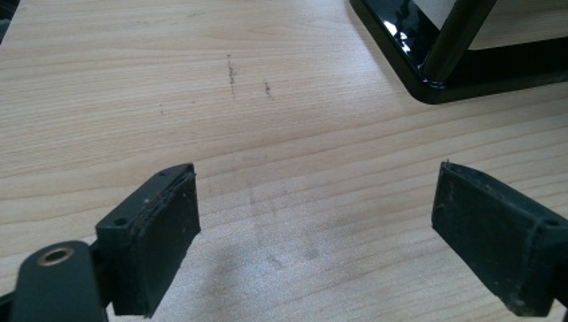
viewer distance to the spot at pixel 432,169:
148 mm
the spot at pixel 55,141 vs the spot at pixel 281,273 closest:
the spot at pixel 281,273
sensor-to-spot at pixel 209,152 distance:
151 mm
